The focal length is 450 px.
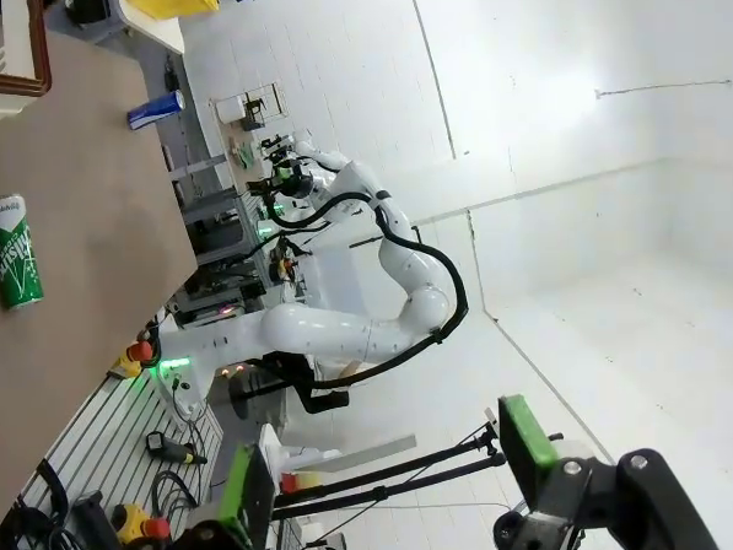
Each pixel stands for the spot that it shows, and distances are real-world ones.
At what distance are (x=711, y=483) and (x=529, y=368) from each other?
5.736 ft

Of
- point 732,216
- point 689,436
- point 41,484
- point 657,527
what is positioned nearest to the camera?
point 657,527

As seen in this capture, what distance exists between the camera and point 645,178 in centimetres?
386.5

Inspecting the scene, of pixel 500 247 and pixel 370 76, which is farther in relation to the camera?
pixel 500 247

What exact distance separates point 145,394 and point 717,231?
4.66 m

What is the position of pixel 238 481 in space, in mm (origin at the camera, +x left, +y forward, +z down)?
(34, 108, 56)

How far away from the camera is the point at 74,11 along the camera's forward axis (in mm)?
1780

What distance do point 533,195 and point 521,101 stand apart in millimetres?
881

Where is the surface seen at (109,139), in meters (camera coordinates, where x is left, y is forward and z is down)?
(0.549, 0.817, -0.294)

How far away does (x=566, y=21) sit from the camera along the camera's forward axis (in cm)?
330.9

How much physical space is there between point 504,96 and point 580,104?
2.531 ft

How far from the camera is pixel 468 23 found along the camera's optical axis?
131.35 inches

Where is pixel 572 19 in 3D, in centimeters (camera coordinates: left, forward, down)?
(-189.5, 329.3, -233.2)

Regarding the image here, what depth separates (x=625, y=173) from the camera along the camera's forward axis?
3844 millimetres

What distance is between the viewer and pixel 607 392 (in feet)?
9.22

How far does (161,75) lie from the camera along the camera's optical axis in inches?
115.20

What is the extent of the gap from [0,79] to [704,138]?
15.390ft

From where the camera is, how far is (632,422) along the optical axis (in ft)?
8.09

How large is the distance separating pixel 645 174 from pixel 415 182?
2418 millimetres

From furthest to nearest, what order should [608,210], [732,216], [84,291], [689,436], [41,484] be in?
1. [608,210]
2. [732,216]
3. [689,436]
4. [84,291]
5. [41,484]

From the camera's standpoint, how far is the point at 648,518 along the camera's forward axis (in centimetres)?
7.9

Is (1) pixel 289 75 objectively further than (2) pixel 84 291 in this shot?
Yes

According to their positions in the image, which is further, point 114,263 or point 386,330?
point 386,330
